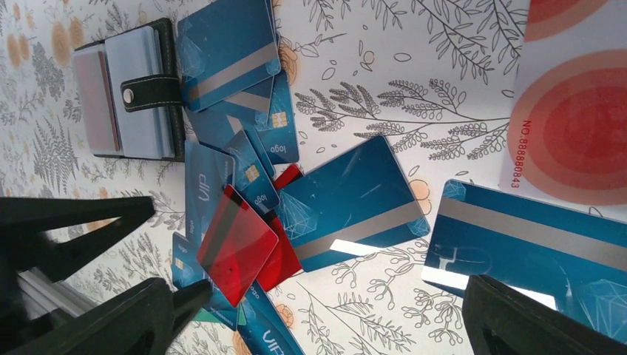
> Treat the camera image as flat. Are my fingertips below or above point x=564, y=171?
below
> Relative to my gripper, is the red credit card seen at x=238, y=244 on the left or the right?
left
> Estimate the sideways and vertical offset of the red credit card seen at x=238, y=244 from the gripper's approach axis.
left by 5.9 cm, then down by 6.6 cm
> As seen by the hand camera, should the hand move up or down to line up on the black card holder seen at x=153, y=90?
up
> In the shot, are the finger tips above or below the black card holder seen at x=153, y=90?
below
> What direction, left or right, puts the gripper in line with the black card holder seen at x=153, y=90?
left
